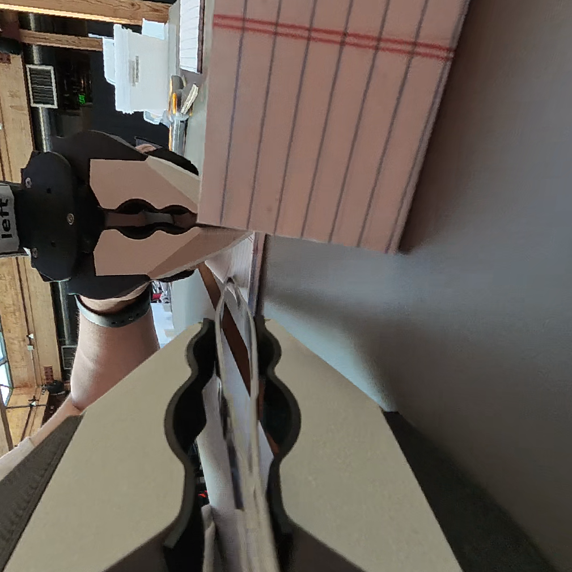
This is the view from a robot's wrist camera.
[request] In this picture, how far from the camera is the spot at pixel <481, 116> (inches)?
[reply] 4
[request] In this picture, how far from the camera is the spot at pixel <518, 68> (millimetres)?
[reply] 83
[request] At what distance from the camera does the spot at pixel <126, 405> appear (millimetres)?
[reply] 90
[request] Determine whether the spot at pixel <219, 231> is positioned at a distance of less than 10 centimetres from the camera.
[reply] Nope
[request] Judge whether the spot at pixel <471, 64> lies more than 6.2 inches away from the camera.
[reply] Nope
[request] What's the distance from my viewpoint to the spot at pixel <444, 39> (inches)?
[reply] 4
